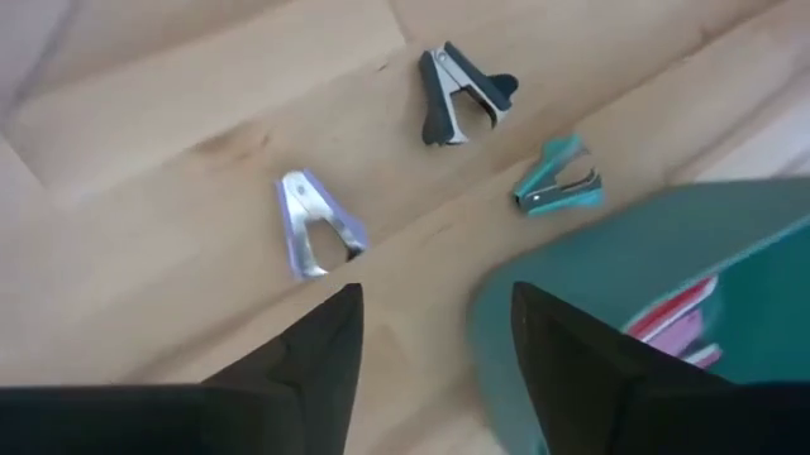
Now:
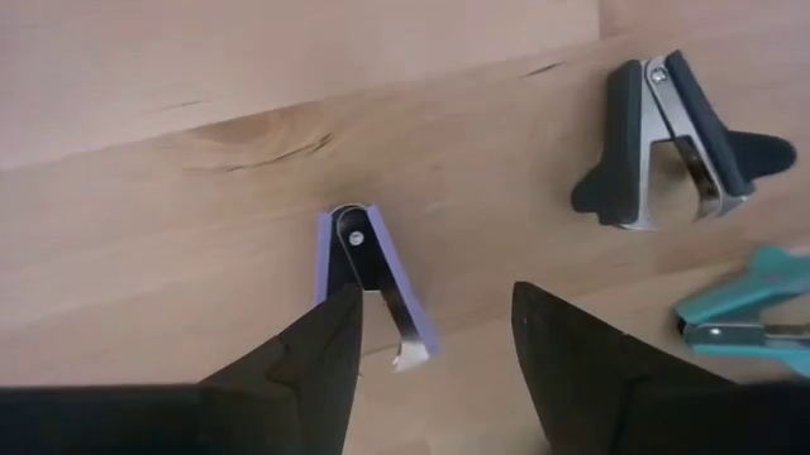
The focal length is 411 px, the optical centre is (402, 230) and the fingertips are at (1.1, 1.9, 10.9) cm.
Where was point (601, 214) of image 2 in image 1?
[438, 141]
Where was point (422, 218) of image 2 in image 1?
[337, 171]
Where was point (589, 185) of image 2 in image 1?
[427, 126]
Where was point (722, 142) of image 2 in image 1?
[488, 83]
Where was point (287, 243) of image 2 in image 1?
[262, 205]
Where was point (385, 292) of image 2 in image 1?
[327, 219]
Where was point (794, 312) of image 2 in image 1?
[572, 171]
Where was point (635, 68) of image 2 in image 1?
[428, 55]
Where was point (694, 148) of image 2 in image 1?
[475, 91]
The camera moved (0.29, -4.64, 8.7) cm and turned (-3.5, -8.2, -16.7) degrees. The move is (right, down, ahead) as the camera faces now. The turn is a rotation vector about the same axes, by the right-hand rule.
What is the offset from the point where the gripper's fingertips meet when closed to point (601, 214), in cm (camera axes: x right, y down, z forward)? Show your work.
In image 1: (438, 141)
Lens distortion: small
With the camera's turn undone = (438, 141) rotated by (3.5, 8.2, 16.7) degrees = (528, 135)
Parallax in y = 135 - 214 = -79 px
Pixels from centre = 135 - 230 = -95 px
Depth = (focal length · move down - pixels from centre · move ahead) / parallax = (411 · (-4.64) - (-95) · 8.7) / (-79) = (-1907.04 - (-826.5)) / (-79) = -1080.54 / (-79) = 13.7 cm
Right of the camera = (x - centre x) · depth / focal length = (601 - 402) · 13.7 / 411 = 6.6 cm
Down from the camera = (y - centre y) · depth / focal length = (214 - 230) · 13.7 / 411 = -0.5 cm
From the fingertips = (right, down, depth) - fingertips = (6.6, -0.5, 13.7) - (1.1, 1.9, 10.9) = (5.5, -2.4, 2.8) cm
Between the fingers? no
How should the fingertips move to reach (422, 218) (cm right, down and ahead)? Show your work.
In image 1: (337, 171)
Lens distortion: small
With the camera's turn undone = (337, 171) rotated by (3.5, 8.2, 16.7) degrees = (418, 138)
Parallax in y = 138 - 218 = -80 px
Pixels from centre = 138 - 230 = -92 px
Depth = (focal length · move down - pixels from centre · move ahead) / parallax = (411 · (-4.64) - (-92) · 8.7) / (-80) = (-1907.04 - (-800.4)) / (-80) = -1106.64 / (-80) = 13.8 cm
Right of the camera = (x - centre x) · depth / focal length = (422 - 402) · 13.8 / 411 = 0.7 cm
Down from the camera = (y - centre y) · depth / focal length = (218 - 230) · 13.8 / 411 = -0.4 cm
From the fingertips = (right, down, depth) - fingertips = (0.7, -0.4, 13.8) - (1.1, 1.9, 10.9) = (-0.4, -2.3, 2.9) cm
Between the fingers? no
